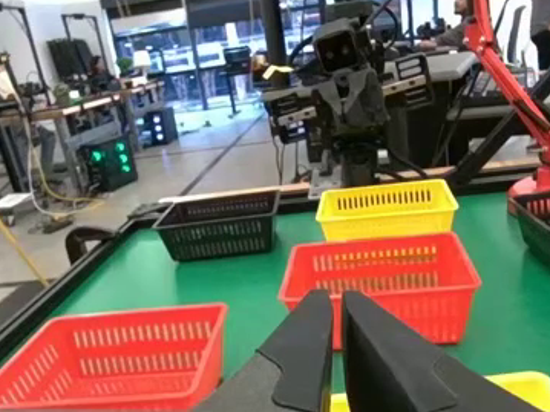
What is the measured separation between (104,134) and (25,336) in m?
4.884

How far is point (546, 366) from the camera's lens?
13.45 inches

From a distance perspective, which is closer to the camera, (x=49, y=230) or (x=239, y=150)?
(x=49, y=230)

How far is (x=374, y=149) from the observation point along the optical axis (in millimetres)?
740

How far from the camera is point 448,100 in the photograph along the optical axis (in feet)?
3.427

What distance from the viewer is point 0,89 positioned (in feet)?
13.922

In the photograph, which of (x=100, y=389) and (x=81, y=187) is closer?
(x=100, y=389)

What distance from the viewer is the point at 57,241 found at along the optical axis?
12.081ft

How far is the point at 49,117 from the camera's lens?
4.533 metres

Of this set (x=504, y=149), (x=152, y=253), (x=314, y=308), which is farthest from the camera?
(x=504, y=149)

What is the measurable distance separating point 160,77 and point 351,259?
538.2 centimetres

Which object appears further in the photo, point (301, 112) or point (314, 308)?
point (301, 112)

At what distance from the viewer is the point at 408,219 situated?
0.536 metres

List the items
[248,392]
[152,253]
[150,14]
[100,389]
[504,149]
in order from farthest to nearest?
[150,14]
[504,149]
[152,253]
[100,389]
[248,392]

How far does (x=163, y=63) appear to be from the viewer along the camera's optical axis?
5.492 meters

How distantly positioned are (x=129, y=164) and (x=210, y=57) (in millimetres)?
1505

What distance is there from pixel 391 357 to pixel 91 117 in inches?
219.61

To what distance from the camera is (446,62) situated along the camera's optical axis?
1.241 metres

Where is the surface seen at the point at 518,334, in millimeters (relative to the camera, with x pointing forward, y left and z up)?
(383, -194, -102)

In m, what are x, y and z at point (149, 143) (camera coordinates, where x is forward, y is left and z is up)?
(6.001, 1.493, 0.742)

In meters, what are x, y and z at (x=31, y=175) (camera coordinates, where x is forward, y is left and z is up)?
(4.671, 2.261, 0.280)

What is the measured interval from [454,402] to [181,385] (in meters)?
0.360

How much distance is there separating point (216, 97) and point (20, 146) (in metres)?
2.122
